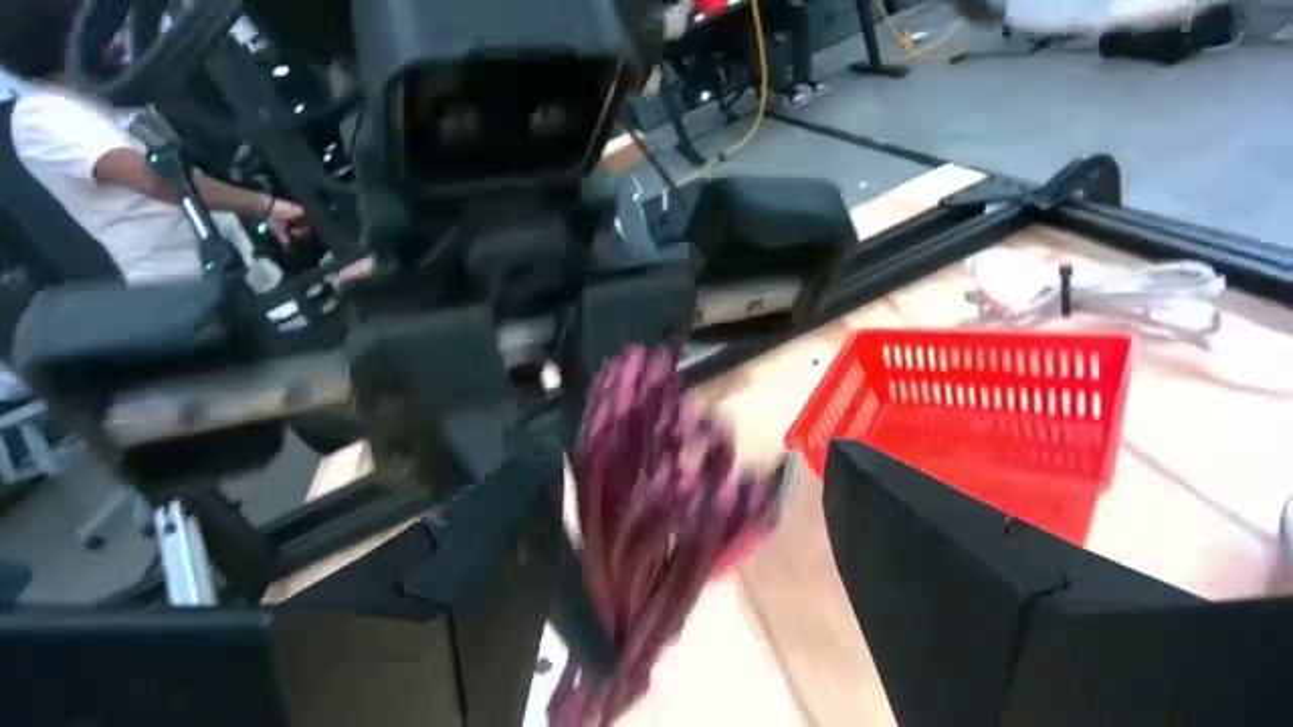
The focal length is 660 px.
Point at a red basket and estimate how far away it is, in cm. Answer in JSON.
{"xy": [990, 404], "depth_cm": 38.8}
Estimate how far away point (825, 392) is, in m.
0.392
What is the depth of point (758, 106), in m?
3.955
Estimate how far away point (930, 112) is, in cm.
326.9
